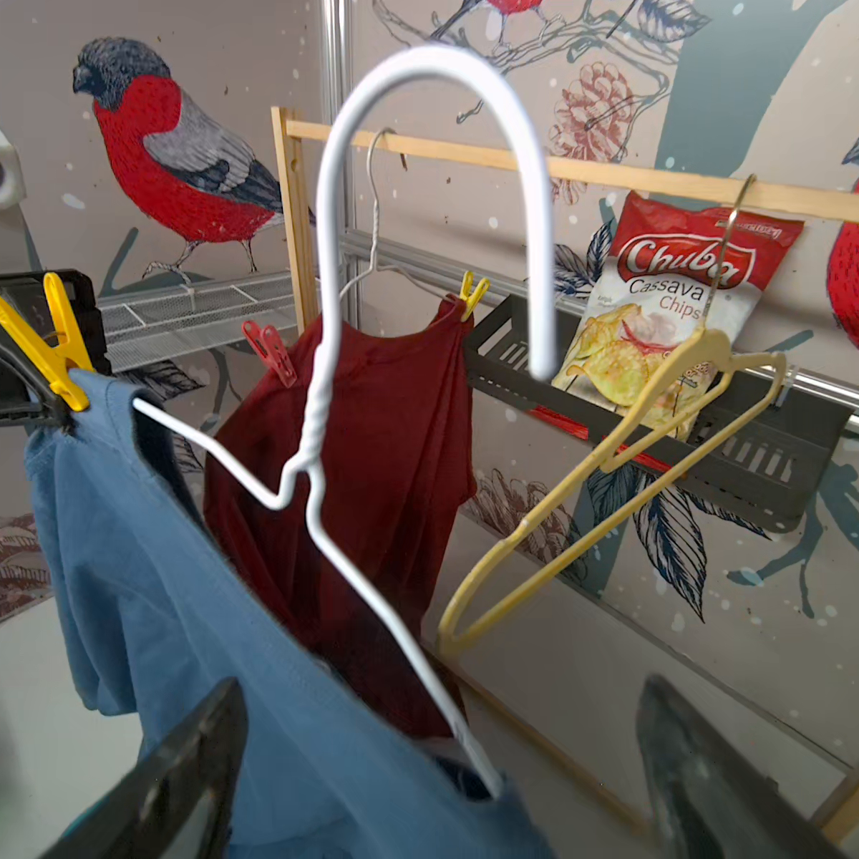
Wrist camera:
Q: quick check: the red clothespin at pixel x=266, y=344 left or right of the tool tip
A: Hmm, left.
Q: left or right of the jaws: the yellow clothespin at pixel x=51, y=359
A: Confirmed: left.
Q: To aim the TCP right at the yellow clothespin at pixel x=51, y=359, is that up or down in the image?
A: I'd say up.
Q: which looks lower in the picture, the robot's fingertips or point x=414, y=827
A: In the picture, point x=414, y=827 appears lower than the robot's fingertips.
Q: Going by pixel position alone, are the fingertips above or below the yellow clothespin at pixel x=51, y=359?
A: In the image, the fingertips are below the yellow clothespin at pixel x=51, y=359.
